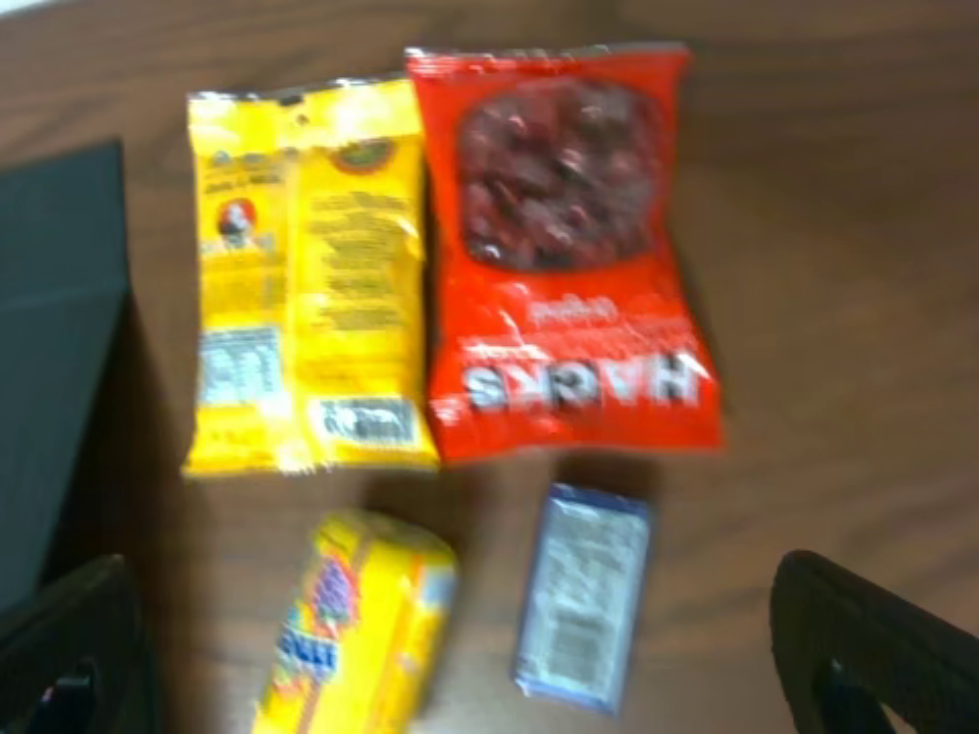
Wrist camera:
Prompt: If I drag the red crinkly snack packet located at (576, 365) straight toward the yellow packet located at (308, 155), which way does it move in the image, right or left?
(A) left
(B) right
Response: A

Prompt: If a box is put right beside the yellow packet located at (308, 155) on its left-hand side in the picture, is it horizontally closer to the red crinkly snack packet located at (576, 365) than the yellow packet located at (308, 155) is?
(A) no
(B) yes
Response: A

